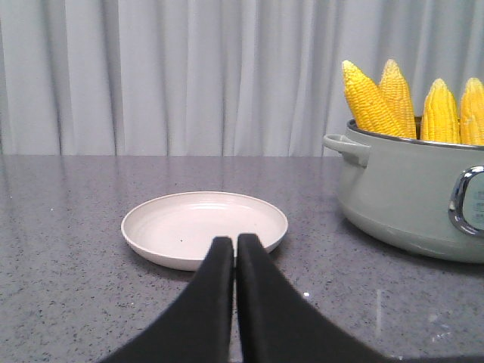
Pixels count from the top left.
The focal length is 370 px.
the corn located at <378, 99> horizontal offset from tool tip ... right: 0.186 meters
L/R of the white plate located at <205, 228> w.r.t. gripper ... left
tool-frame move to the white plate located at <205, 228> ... left: 0.032 meters; down: 0.177 meters; forward: 0.309 meters
